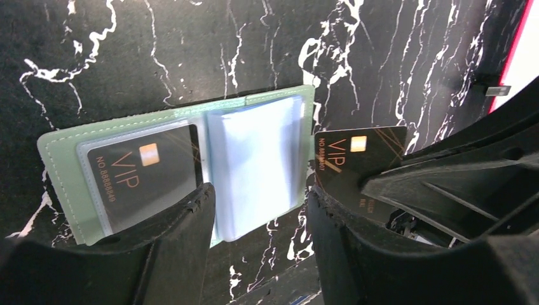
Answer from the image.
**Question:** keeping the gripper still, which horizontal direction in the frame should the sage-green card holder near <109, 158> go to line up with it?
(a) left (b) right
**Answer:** b

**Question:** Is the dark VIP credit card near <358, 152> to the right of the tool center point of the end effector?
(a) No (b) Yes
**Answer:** b

